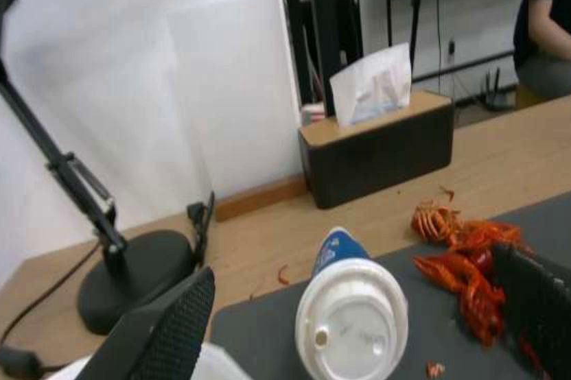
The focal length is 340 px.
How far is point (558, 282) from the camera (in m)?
0.09
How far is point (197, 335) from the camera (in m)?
0.10
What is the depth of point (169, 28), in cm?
49.4
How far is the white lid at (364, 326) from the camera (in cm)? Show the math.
Physical size ≈ 9.0 cm
Edge pixels: (296, 326), (407, 326)
Apparent size = 407 - 296 = 111 px
Distance from the camera = focal length · physical size / apparent size = 340 · 9.0 / 111 = 27.6 cm
